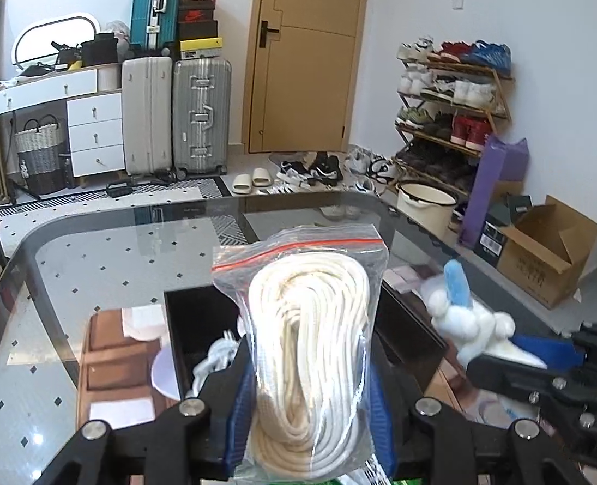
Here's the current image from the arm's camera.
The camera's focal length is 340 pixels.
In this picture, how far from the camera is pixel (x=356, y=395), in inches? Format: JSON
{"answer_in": 4.0}
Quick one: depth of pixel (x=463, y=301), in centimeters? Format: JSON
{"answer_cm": 15.7}
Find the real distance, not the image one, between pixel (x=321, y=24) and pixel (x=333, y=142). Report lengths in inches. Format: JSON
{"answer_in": 40.7}
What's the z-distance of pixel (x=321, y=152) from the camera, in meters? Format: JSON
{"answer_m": 2.252}
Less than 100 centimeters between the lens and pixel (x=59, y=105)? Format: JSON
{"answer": false}
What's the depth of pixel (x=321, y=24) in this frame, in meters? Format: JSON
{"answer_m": 2.218}
